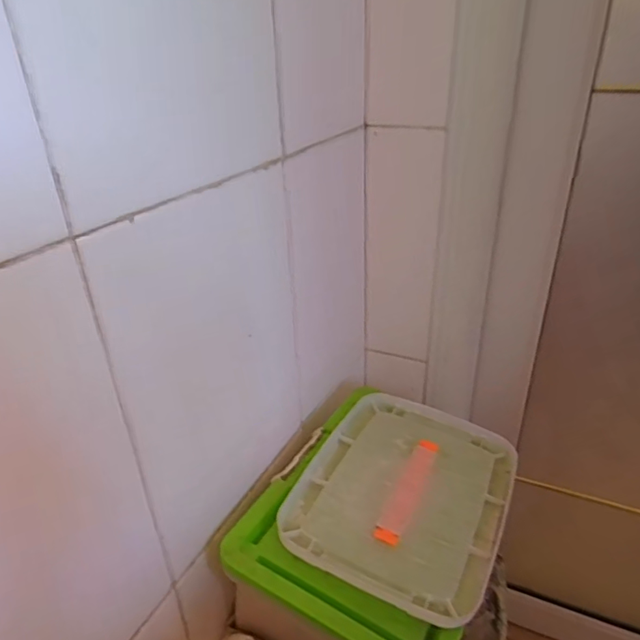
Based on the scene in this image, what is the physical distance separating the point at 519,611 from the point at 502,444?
1.893 feet

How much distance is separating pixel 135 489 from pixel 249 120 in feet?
1.105

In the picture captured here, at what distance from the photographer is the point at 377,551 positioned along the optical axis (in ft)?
1.620

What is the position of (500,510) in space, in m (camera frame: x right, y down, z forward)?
(0.196, 0.206, 0.557)

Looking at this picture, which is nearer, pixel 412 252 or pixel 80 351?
pixel 80 351

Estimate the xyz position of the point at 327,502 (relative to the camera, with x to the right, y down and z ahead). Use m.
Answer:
(0.008, 0.195, 0.549)

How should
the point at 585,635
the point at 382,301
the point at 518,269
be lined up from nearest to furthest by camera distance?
the point at 518,269, the point at 382,301, the point at 585,635

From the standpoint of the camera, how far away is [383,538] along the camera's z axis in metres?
0.506

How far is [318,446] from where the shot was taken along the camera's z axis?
2.029ft

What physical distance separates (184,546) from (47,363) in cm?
24.5

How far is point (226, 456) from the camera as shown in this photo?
1.771ft

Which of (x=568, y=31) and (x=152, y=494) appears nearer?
(x=152, y=494)

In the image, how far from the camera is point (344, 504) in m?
0.548

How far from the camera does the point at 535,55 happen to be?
607mm

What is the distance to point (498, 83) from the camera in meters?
0.629

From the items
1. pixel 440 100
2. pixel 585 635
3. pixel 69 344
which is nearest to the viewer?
pixel 69 344

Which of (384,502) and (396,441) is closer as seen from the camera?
(384,502)

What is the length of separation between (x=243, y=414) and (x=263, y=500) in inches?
3.66

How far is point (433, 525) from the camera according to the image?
0.532 m

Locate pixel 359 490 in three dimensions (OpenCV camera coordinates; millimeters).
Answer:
(43, 188, 566)

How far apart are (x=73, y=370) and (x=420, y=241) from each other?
52.3 cm

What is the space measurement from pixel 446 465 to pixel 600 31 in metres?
0.505

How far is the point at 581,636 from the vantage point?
0.943 m
